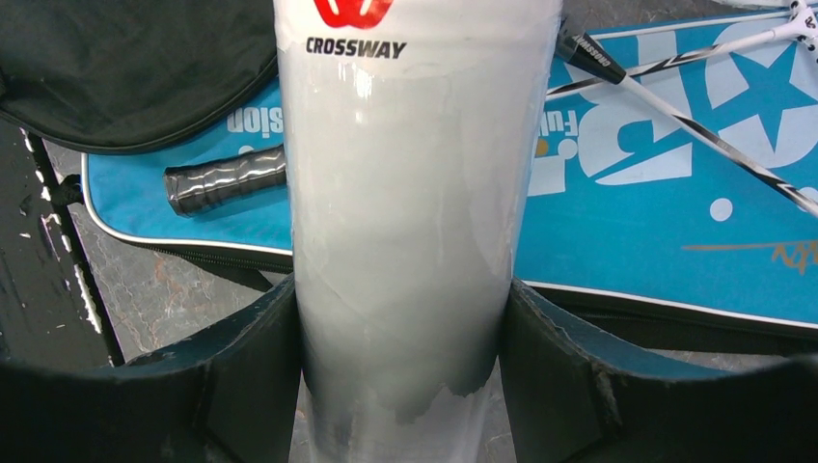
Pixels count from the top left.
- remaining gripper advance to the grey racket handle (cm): 9.0
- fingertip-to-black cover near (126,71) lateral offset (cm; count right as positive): -15.8
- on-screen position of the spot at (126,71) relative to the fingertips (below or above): above
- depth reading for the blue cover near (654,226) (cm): 28.1
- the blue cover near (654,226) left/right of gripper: right
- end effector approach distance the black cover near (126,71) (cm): 13.8
